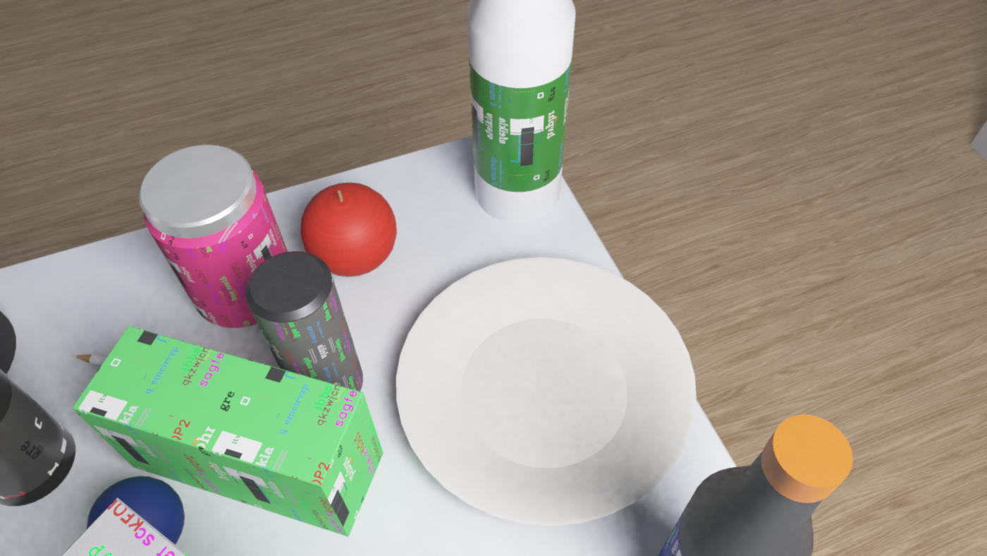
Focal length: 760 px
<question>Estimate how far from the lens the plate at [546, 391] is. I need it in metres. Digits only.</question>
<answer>0.565</answer>
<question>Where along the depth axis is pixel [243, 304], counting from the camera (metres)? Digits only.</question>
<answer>0.576</answer>
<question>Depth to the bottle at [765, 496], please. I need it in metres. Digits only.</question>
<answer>0.315</answer>
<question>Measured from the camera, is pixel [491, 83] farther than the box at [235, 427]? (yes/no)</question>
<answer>Yes.</answer>
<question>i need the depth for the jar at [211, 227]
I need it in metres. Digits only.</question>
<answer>0.508</answer>
